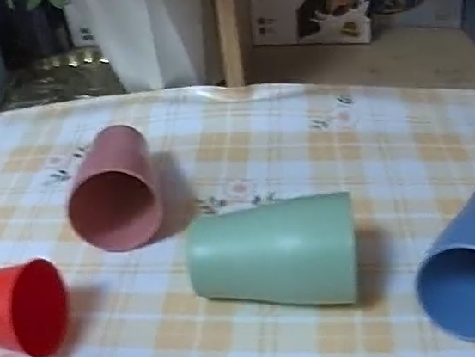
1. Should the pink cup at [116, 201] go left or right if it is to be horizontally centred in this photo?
right
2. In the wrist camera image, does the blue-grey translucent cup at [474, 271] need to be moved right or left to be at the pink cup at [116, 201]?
left
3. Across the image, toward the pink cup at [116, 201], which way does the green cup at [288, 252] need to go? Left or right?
left
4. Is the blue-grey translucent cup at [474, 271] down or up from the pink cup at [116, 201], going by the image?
down
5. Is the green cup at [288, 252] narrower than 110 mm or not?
Yep.
